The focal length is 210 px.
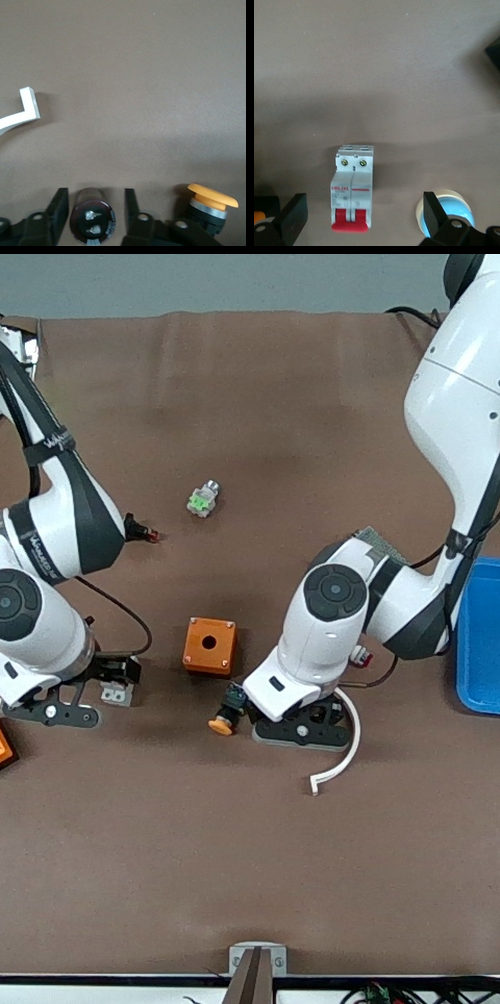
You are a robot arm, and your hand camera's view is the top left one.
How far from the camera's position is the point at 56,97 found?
18.2 centimetres

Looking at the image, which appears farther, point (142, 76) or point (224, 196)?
point (142, 76)

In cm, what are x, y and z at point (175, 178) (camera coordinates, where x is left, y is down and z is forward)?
(-4.7, 4.9, 19.1)

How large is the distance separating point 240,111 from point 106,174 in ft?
0.466

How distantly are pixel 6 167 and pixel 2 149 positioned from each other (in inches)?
0.60

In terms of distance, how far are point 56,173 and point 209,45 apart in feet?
0.622

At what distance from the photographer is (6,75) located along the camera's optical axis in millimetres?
177

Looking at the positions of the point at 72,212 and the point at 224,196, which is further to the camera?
the point at 224,196

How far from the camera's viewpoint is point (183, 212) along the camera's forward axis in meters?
0.188

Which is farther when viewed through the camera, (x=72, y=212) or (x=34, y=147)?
(x=34, y=147)

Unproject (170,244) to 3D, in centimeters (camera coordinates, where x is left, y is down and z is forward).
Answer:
(-2.3, 6.0, 10.4)

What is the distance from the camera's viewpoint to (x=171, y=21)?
211 millimetres

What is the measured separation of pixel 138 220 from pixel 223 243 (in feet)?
0.410

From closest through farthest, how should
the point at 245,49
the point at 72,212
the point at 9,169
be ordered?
the point at 72,212, the point at 9,169, the point at 245,49

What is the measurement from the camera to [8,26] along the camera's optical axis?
7.22 inches

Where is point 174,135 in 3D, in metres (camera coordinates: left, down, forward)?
(-0.047, 0.011, 0.197)

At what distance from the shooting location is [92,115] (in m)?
0.185

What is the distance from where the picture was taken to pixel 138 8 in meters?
0.207

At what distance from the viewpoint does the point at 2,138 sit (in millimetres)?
169

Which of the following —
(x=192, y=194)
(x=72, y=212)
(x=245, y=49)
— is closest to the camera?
(x=72, y=212)

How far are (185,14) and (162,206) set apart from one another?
18.4 cm

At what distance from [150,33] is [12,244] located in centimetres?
19.8

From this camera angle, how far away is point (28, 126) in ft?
0.572
